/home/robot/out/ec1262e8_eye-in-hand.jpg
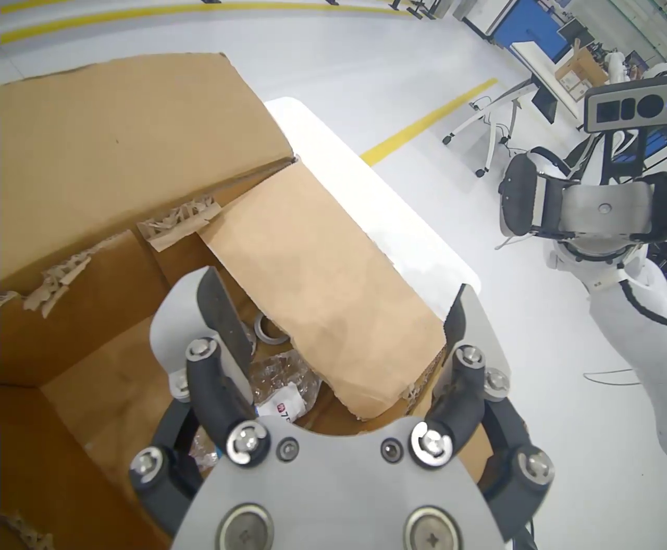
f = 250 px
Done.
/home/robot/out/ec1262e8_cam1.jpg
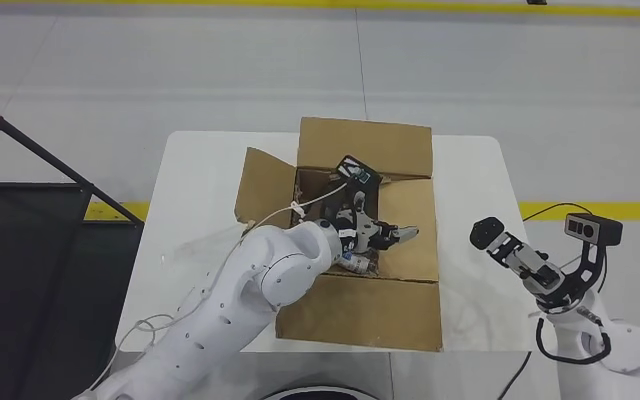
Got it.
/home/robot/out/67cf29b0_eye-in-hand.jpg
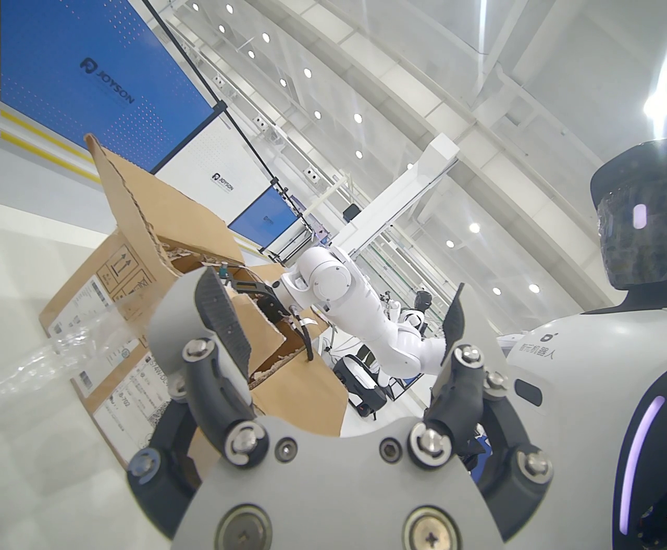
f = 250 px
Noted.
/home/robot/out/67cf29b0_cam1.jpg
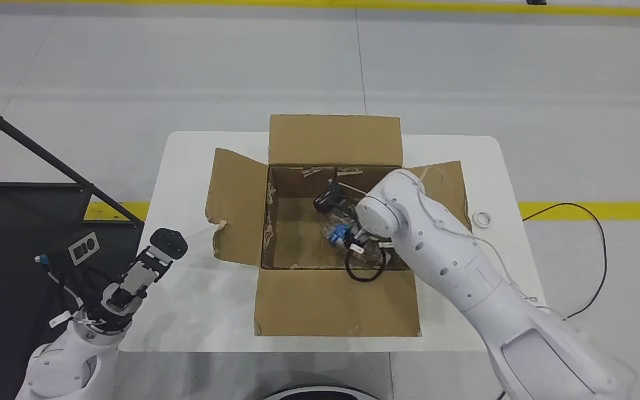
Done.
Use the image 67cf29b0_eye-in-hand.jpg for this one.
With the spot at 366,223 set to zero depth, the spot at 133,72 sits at -3.989 m.
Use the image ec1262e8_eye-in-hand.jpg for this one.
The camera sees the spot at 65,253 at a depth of 0.145 m.
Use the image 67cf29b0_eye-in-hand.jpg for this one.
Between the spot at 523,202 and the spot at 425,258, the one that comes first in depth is the spot at 523,202.
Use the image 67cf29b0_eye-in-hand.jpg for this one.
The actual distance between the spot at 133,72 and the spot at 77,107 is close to 0.434 m.
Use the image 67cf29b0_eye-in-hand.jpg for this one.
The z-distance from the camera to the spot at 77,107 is 1.500 m.
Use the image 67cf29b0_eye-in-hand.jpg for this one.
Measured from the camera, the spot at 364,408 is 2.851 m away.
